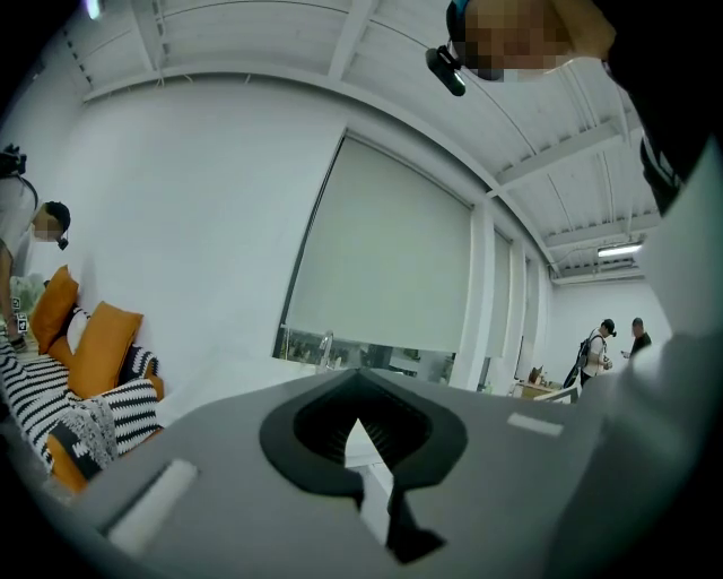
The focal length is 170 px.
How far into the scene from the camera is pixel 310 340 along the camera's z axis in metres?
1.239

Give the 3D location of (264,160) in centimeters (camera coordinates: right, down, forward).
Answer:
(-51.7, -70.5, 75.7)

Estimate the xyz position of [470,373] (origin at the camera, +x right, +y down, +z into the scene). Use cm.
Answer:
(101.0, 78.8, 125.5)

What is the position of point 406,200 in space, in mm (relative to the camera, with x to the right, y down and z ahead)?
(404, -702, 1294)

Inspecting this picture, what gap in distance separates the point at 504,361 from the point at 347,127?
10.202 feet

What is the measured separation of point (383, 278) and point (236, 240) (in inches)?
35.36

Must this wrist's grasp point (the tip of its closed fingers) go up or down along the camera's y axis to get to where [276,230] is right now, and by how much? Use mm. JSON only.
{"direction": "up", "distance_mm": 326}

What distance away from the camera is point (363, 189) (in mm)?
1159

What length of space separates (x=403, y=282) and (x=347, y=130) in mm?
1356

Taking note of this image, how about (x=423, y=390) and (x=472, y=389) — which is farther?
(x=472, y=389)

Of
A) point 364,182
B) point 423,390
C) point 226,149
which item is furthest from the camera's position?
point 364,182

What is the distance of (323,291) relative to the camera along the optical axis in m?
1.010

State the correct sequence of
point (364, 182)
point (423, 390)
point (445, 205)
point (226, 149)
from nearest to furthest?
1. point (423, 390)
2. point (226, 149)
3. point (364, 182)
4. point (445, 205)

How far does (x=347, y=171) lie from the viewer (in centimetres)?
112.7

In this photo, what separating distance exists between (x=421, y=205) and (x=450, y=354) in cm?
165.0

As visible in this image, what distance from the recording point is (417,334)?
4.035ft

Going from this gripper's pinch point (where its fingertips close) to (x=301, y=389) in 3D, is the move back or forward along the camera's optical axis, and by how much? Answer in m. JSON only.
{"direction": "back", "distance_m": 0.030}

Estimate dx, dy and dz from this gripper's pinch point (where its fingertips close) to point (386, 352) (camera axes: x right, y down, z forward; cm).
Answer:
(21.0, 43.7, 108.2)

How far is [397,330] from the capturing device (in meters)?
1.167

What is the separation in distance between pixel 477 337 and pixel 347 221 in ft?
4.821

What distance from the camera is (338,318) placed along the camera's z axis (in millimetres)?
1028

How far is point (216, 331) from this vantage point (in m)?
0.640

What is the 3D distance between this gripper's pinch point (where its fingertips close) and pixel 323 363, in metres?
0.727

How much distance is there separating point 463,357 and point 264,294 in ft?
5.484

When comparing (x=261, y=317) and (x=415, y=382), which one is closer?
(x=415, y=382)

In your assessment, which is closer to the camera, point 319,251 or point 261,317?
point 261,317

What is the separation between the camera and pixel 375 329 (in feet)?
3.637
